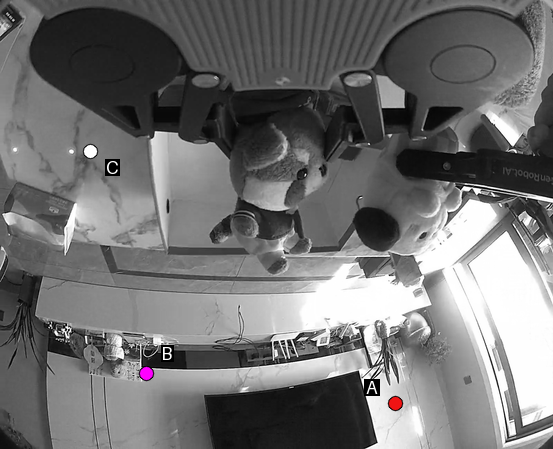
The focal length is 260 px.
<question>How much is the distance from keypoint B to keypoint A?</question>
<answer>Roughly 206.7 centimetres.</answer>
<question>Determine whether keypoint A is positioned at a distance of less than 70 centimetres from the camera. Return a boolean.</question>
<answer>false</answer>
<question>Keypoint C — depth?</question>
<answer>Roughly 31.8 centimetres from the viewpoint.</answer>
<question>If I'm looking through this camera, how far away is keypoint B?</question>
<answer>Maybe 133.1 centimetres.</answer>
